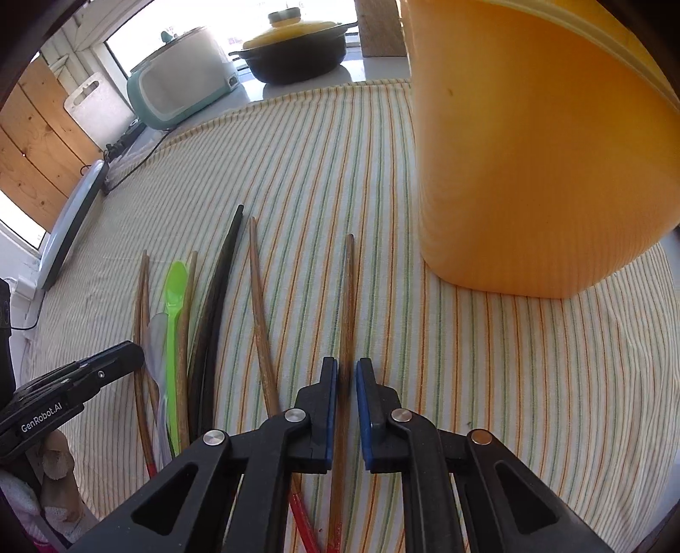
The estimated distance from the single brown chopstick seen at x=347, y=298 to the yellow container seen at x=531, y=171 is 10.8cm.
Looking through the camera, the single brown chopstick seen at x=347, y=298 is about 14.1cm away.
The depth gap between the yellow container seen at x=531, y=171 and the farther point at x=481, y=267 is 5.8cm.
The point at x=481, y=267 and the point at x=123, y=272 are 28.7cm apart.
In the comparison between the point at x=123, y=272 and the point at x=293, y=289, the closer to the camera is the point at x=293, y=289.
Comparing the point at x=414, y=375 and the point at x=221, y=352, the more distant object is the point at x=221, y=352.
The Euclidean distance from the point at x=414, y=375 to the point at x=383, y=280 measures 5.4cm.
